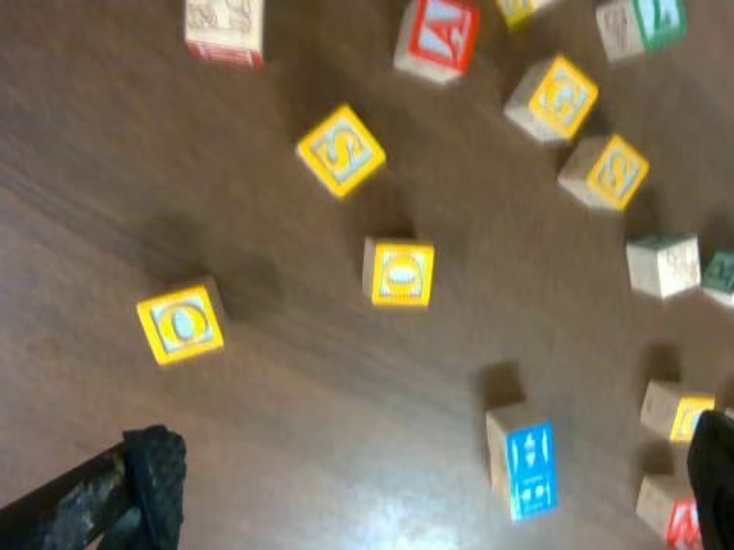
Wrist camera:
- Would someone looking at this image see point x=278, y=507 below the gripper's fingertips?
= yes
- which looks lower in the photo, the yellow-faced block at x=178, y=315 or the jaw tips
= the jaw tips
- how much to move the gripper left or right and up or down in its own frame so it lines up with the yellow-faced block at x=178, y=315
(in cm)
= left 11.1; down 4.4
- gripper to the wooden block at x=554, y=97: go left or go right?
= right
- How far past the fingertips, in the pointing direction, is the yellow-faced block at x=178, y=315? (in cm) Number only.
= 12.5
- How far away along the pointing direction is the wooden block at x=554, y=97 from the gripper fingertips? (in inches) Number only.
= 7.8
